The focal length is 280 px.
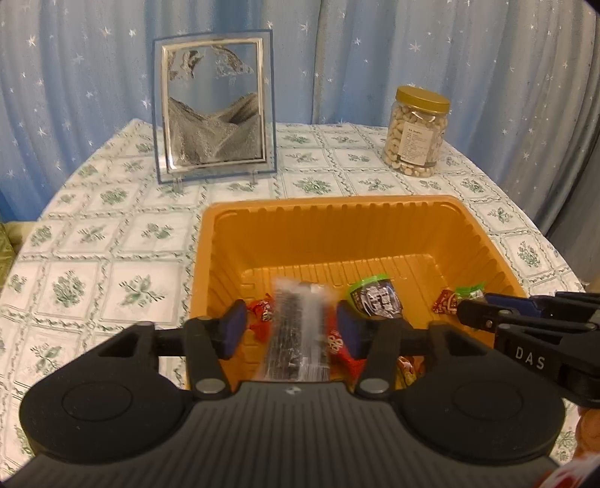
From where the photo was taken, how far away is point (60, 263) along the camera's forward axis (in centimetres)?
25.5

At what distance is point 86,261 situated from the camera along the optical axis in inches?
10.35

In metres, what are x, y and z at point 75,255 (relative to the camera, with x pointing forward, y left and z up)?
(0.266, 0.267, -0.022)

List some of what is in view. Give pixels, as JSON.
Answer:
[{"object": "red wrappers", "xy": [339, 347]}, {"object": "clear packet", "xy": [296, 338]}]

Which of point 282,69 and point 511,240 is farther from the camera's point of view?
point 282,69

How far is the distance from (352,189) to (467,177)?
0.257m

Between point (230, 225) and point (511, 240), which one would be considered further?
point (511, 240)

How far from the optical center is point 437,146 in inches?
16.03

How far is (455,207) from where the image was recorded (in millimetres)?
270

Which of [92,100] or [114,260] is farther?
[92,100]

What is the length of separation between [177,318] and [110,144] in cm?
45.4

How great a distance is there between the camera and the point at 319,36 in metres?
0.493

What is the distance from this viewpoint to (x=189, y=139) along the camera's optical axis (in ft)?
1.159

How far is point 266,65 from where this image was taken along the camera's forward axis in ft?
1.123

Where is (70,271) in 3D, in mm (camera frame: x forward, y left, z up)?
(249, 260, -39)

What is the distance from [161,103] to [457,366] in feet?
1.359

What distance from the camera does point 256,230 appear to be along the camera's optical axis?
10.19 inches

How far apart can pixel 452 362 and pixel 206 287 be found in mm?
159
